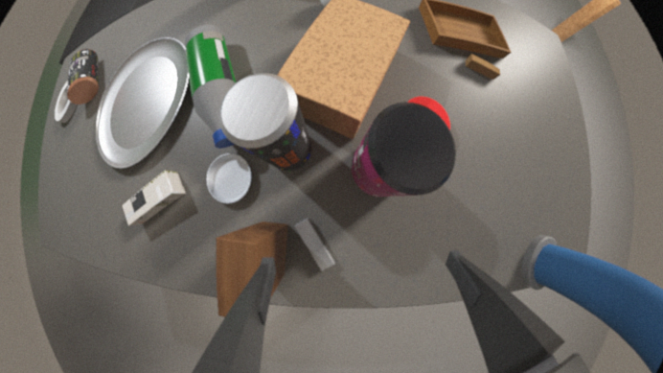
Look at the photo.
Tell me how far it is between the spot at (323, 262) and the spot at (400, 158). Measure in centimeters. 15.5
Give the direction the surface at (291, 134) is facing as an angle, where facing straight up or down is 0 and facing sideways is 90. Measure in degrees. 90
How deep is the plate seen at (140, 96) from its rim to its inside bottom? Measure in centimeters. 1.4
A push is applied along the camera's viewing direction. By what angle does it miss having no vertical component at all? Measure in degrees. 87
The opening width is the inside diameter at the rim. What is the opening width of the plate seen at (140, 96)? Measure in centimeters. 22.7
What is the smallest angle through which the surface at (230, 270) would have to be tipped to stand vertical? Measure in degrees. 90
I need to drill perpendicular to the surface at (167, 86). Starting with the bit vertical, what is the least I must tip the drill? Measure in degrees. 0
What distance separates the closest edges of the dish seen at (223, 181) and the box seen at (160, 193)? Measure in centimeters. 4.2
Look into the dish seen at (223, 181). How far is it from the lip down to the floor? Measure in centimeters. 0.8
